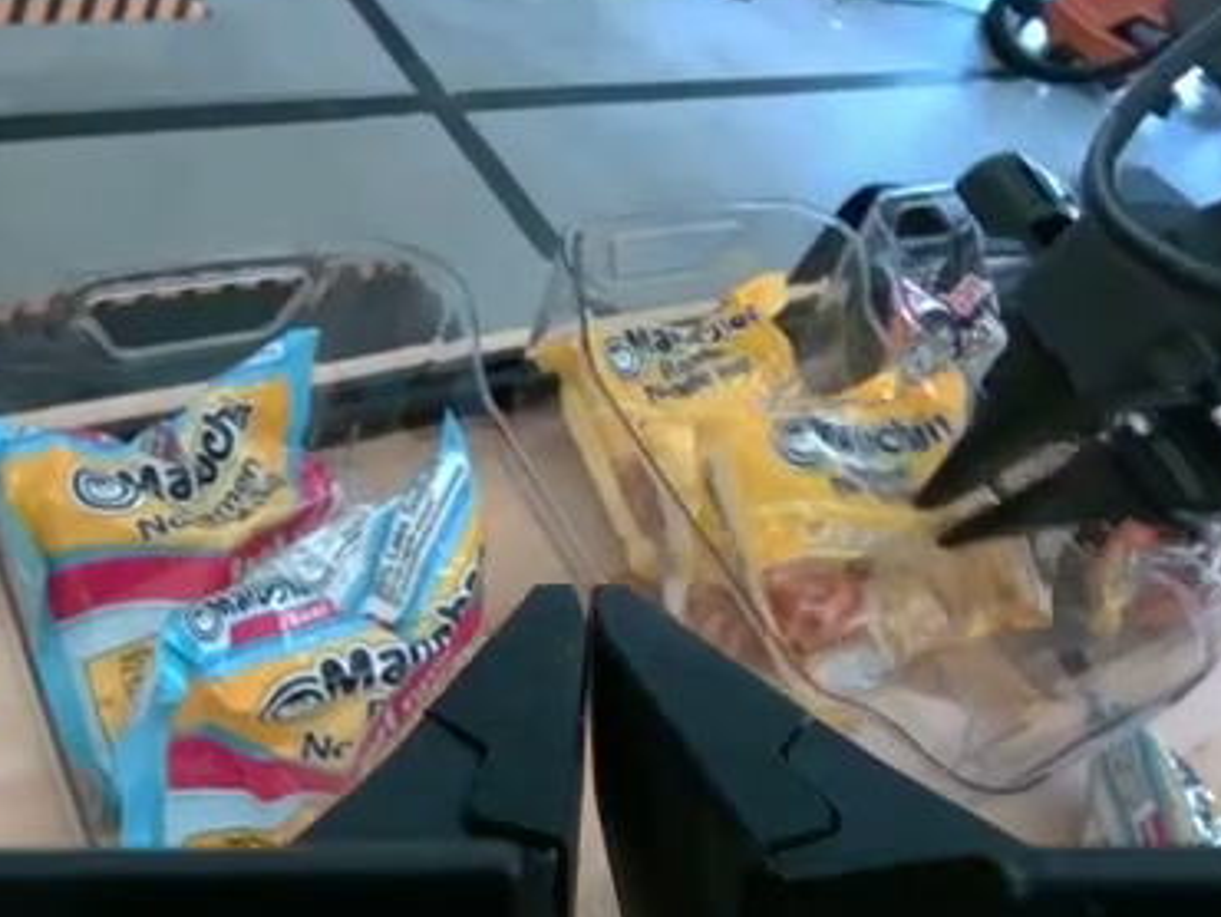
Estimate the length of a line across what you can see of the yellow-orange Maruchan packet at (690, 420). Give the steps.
Actual span ≈ 10.0 cm
Endpoints: (589, 467), (794, 374)
Apparent span = √((794 - 589)² + (467 - 374)²) = 225 px
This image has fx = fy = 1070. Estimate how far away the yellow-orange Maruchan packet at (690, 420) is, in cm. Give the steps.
Distance = focal length · actual span / apparent span = 1070 · 10.0 / 225 = 47.6 cm
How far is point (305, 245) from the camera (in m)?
1.620
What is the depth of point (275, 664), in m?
0.261
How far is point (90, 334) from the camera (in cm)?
34.1
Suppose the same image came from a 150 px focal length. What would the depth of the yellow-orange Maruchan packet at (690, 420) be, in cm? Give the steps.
Distance = focal length · actual span / apparent span = 150 · 10.0 / 225 = 6.7 cm
